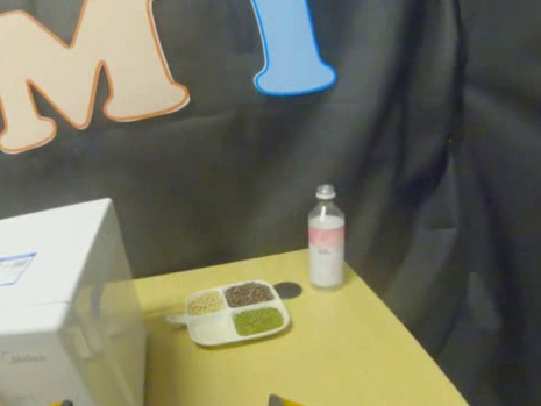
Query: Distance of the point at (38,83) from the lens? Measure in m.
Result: 0.539 metres
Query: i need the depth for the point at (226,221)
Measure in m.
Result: 0.710 metres
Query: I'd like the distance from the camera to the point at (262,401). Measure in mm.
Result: 392 millimetres
